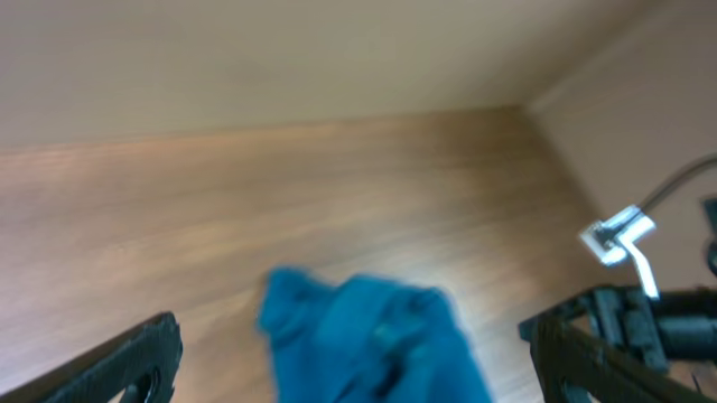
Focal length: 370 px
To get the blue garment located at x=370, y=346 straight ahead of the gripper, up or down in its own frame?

down

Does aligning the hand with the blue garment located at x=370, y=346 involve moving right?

yes

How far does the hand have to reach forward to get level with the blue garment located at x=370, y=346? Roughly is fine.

22 centimetres

